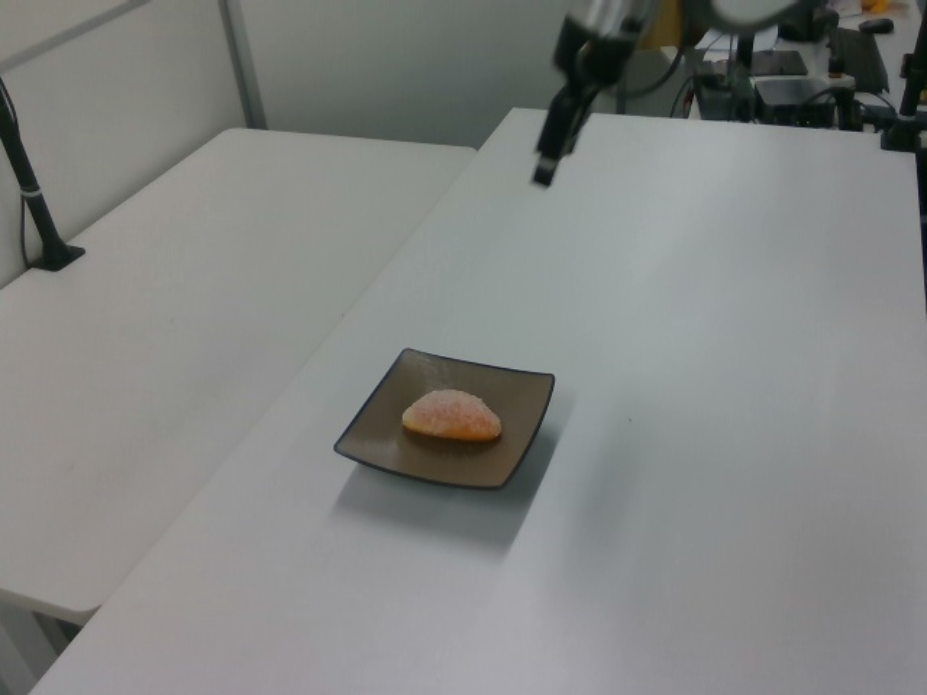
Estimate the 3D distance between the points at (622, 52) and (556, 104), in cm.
8.0
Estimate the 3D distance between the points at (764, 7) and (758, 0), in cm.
0.9
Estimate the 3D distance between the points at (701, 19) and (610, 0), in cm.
9.9
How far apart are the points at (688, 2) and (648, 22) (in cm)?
9.5
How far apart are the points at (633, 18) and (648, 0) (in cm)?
1.9
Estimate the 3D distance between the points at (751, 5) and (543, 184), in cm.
28.6
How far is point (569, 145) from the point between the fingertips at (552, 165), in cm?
4.5
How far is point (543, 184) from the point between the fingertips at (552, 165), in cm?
4.9
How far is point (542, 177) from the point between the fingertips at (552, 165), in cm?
5.5
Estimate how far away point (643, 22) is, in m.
0.835
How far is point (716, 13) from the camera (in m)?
0.732
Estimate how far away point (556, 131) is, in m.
0.874
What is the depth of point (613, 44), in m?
0.848
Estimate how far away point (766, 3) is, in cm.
71.6
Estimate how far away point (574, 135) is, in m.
0.902
